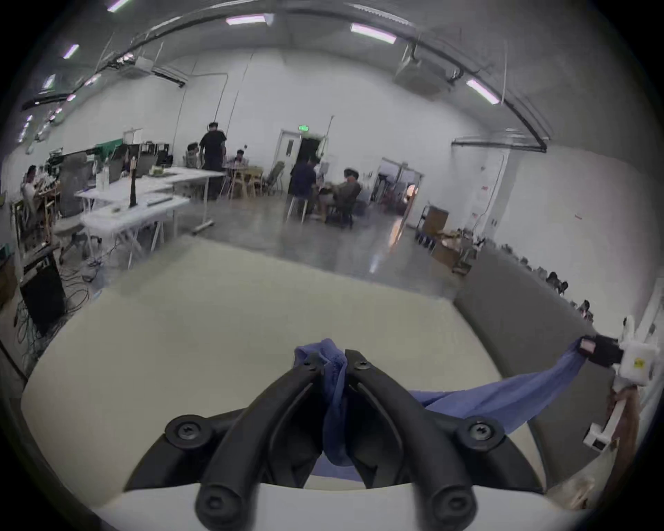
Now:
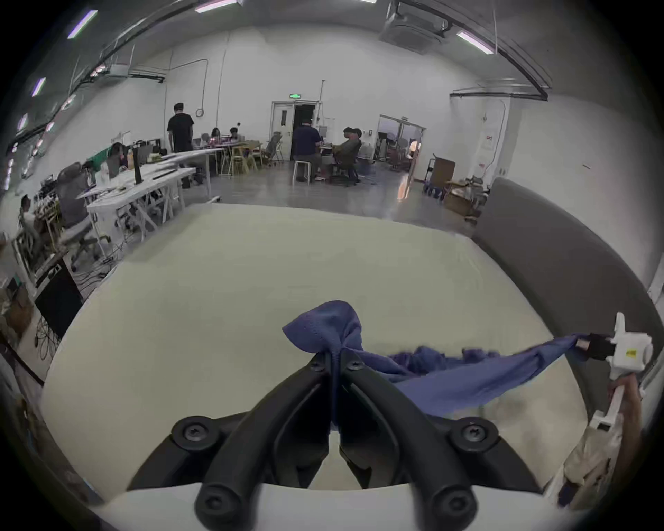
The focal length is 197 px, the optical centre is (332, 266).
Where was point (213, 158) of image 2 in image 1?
[214, 180]
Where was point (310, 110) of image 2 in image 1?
[316, 144]
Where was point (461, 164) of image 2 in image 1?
[454, 214]
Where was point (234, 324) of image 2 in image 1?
[209, 386]
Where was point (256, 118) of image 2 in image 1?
[263, 143]
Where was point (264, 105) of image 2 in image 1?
[273, 131]
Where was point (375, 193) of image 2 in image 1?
[366, 236]
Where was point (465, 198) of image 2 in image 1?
[454, 250]
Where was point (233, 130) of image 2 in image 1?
[240, 152]
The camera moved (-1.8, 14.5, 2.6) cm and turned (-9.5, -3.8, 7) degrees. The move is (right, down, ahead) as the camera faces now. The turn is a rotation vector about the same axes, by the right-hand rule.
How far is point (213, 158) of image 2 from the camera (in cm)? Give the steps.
Same point in image 1: (214, 180)
Lens distortion: too large to triangulate
Depth ≈ 374.6 cm
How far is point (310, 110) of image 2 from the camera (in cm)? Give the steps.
Same point in image 1: (316, 144)
Lens distortion: too large to triangulate
Depth ≈ 487.3 cm
